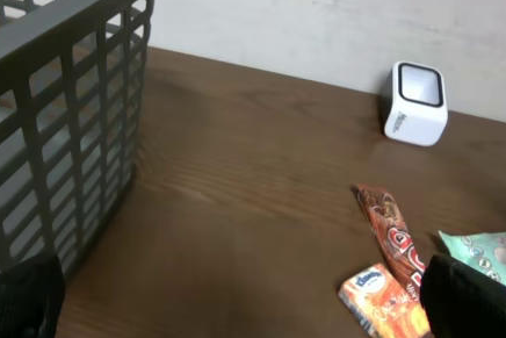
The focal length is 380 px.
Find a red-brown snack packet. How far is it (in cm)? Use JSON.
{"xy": [378, 205], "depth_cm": 45.5}
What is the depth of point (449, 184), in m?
0.536
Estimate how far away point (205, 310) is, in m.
0.347
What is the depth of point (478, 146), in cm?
61.5
